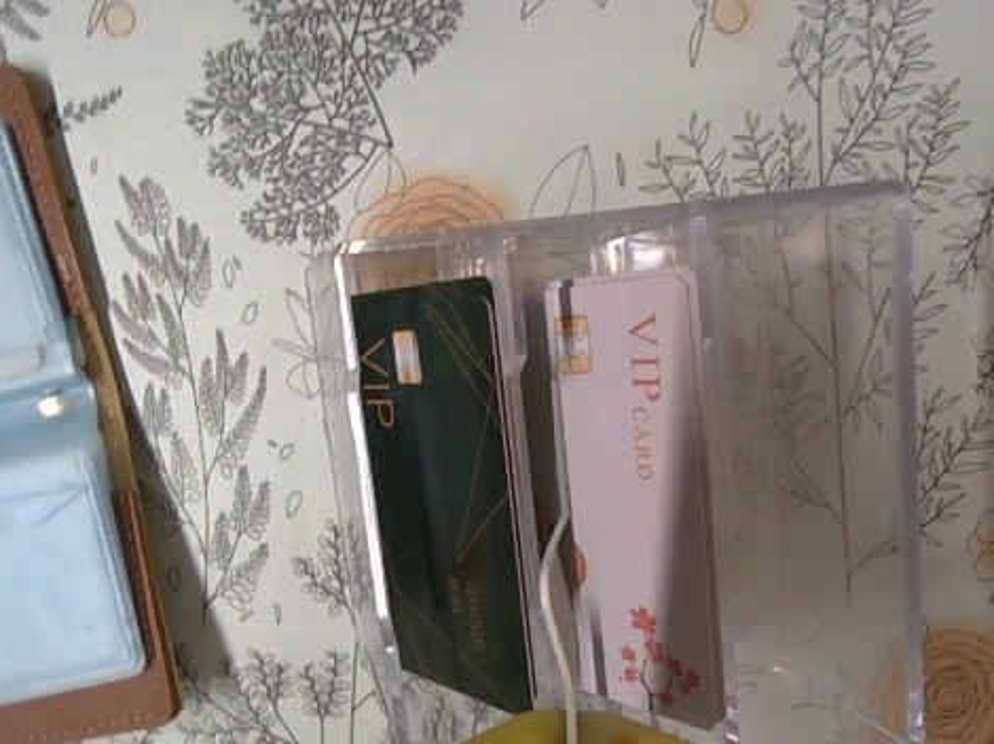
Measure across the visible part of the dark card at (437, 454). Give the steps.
Physical size ≈ 8.8 cm
Edge pixels: (420, 286), (463, 692)
Apparent size = sqrt((463 - 420)^2 + (692 - 286)^2) = 408 px
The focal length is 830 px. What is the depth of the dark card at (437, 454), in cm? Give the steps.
Depth = focal length * physical size / apparent size = 830 * 8.8 / 408 = 17.9 cm
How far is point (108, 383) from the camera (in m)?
0.199
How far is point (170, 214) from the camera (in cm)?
19.5
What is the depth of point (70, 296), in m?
0.194
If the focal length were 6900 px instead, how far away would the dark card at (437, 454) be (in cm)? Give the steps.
Depth = focal length * physical size / apparent size = 6900 * 8.8 / 408 = 148.8 cm
